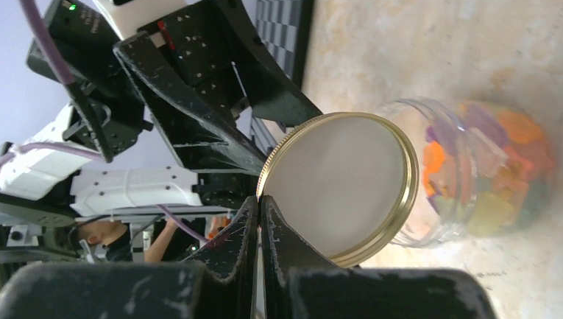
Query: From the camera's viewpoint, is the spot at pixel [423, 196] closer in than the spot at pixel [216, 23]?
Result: yes
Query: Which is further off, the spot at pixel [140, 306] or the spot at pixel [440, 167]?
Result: spot at pixel [440, 167]
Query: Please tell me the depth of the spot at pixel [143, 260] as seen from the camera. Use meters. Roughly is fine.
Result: 0.91
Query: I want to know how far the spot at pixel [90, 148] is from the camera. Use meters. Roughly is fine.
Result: 0.34
